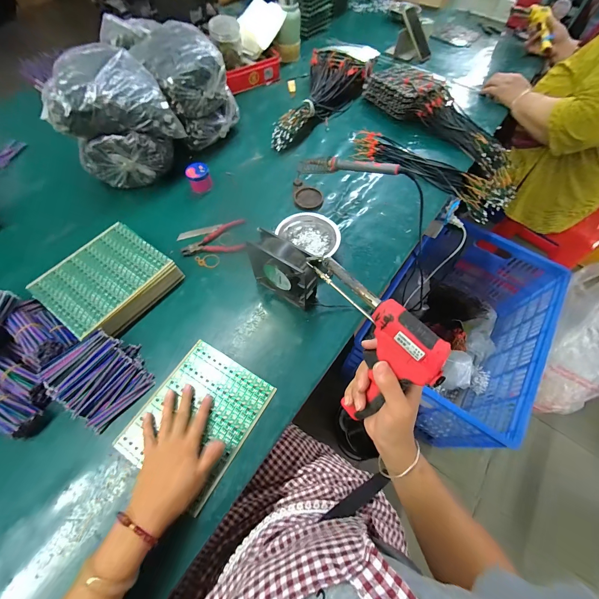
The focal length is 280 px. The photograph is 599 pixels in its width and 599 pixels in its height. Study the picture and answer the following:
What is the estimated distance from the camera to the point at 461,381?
2.945ft

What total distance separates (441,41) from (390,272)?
43.76 inches

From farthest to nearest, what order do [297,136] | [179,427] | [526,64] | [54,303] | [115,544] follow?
[526,64] > [297,136] > [54,303] > [179,427] > [115,544]

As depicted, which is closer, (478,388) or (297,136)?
(297,136)

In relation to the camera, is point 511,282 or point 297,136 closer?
point 297,136

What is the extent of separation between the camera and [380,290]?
531mm

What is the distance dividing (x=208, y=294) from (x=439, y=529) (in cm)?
48.8

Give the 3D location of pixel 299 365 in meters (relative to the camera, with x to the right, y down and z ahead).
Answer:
(0.000, 0.112, 0.472)

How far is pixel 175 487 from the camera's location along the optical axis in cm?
35.1

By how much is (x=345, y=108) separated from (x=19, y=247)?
90.5 cm

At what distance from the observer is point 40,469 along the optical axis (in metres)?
0.404

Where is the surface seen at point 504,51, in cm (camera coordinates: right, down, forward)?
(76.7, -93.0, 104.7)

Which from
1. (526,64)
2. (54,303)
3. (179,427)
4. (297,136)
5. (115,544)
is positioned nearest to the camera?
(115,544)

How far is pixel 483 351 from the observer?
3.433 feet

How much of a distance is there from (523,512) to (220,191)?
136.1cm

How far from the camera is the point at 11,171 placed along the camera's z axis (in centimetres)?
72.8

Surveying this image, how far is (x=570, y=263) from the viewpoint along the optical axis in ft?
3.425

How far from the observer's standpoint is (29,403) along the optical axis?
423 millimetres

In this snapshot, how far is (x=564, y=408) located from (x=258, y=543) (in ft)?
4.040

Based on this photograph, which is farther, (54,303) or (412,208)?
(412,208)

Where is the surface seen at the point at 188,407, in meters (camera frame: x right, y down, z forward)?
(-0.172, 0.167, 0.432)

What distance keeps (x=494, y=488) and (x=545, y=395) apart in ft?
1.216

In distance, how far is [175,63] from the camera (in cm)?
57.5
